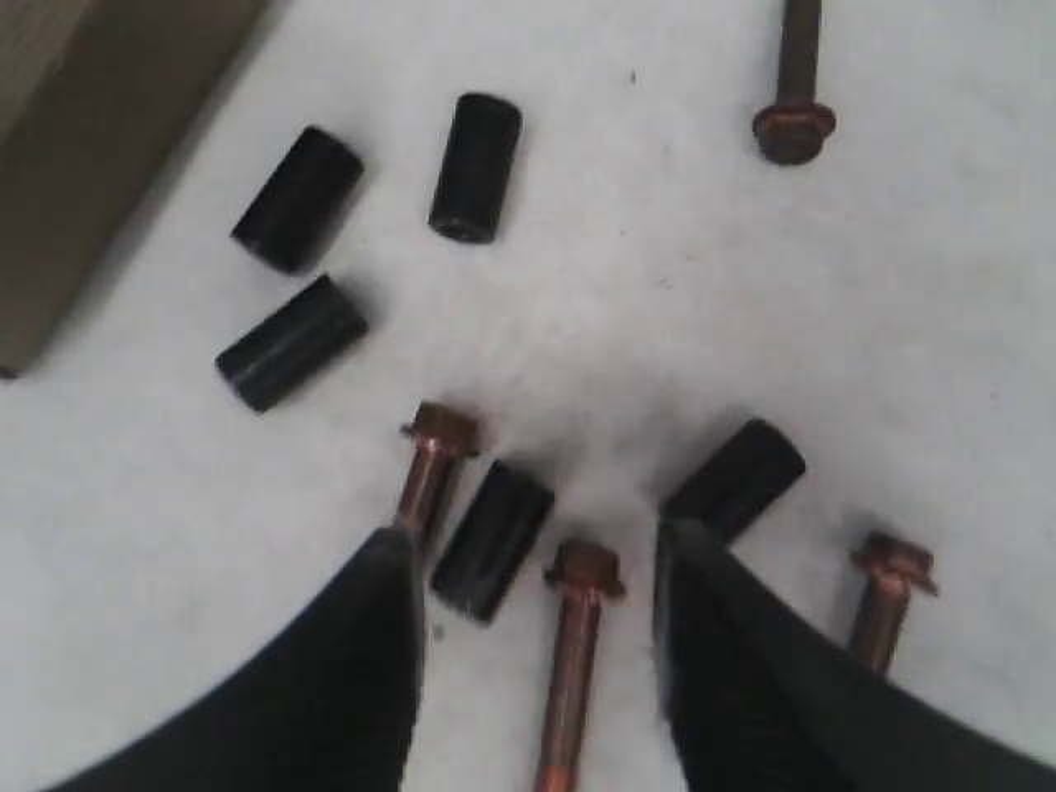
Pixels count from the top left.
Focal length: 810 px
Q1. How long is the black sleeve at (492, 540)?
A1. 35 mm

Q2. How far should the jaws open to grab the black sleeve at (492, 540)?
A2. 17 mm

Q3. Measure the straight-line distance from the black sleeve at (492, 540) to the copper bolt at (576, 659).
A3. 34 mm

